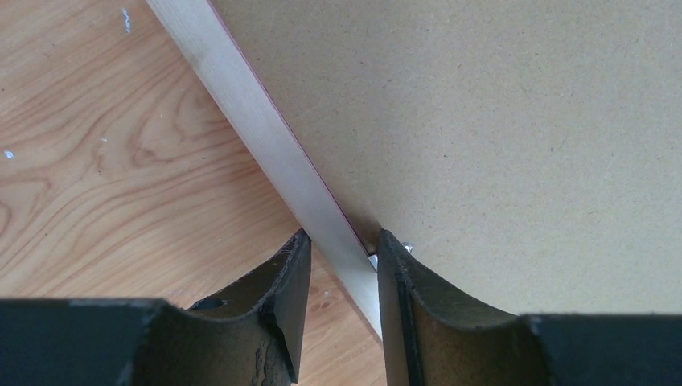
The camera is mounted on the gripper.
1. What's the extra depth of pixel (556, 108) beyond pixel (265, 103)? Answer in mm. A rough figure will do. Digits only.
21
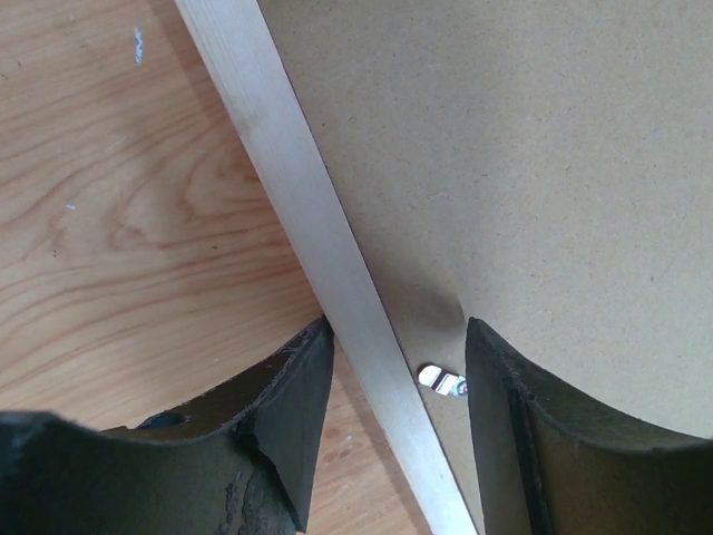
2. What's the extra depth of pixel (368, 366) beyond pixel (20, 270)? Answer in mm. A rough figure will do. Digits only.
27
